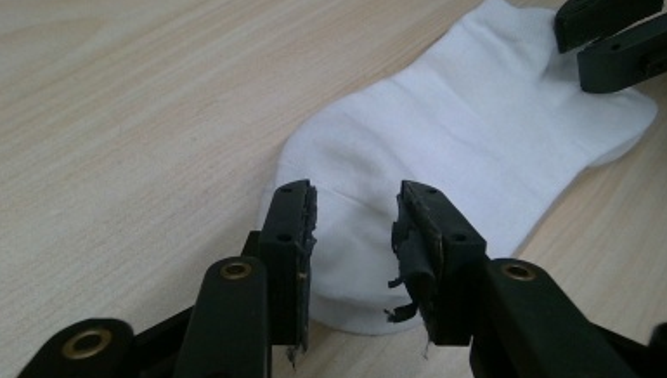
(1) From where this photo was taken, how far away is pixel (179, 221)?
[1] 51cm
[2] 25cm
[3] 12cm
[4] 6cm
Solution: 3
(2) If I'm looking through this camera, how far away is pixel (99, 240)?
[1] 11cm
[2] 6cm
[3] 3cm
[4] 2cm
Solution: 1
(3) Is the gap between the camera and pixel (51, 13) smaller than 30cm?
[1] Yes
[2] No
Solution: 1
